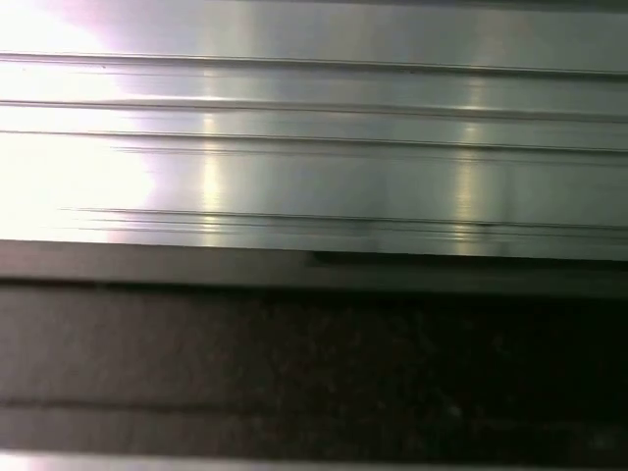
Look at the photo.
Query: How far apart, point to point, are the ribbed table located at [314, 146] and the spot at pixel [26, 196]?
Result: 15.8 centimetres
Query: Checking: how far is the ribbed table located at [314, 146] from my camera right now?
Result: 20.5 centimetres
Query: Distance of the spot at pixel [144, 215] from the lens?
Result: 21.2 centimetres
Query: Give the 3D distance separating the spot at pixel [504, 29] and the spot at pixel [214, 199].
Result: 17.4 centimetres
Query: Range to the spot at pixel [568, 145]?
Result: 20.1 centimetres
